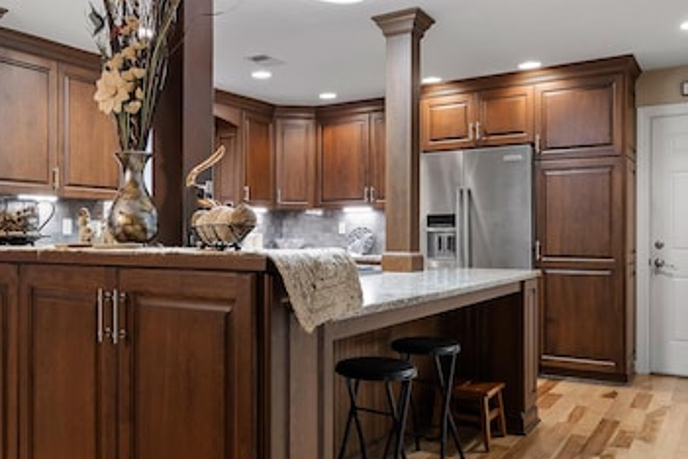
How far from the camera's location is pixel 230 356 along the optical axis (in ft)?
4.91

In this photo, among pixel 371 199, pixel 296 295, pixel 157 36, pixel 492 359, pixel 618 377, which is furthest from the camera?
pixel 371 199

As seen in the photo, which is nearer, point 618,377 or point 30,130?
point 30,130

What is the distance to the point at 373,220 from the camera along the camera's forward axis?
6688mm

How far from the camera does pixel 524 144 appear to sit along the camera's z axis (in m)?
5.54

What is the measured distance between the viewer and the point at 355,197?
651 cm

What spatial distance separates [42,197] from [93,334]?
2.94m

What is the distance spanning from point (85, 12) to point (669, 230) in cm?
458

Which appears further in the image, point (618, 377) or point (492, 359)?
point (618, 377)

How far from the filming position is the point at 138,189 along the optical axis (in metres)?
1.92

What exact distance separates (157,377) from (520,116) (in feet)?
15.0

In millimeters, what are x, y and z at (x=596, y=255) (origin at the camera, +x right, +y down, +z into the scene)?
(1850, 196, 5277)

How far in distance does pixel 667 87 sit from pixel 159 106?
15.3ft

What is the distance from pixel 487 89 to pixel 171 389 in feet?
15.4

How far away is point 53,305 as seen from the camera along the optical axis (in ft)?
5.95

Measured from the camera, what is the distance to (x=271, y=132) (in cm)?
663

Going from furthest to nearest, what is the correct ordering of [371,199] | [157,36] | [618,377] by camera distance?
[371,199], [618,377], [157,36]

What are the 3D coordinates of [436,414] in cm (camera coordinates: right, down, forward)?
(51, 106, 392)

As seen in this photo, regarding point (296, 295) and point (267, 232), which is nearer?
point (296, 295)

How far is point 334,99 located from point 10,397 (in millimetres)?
4936

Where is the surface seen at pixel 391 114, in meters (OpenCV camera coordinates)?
(0.26, -0.67, 3.95)

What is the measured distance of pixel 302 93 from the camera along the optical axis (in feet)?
20.1

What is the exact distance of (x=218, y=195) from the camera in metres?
6.07
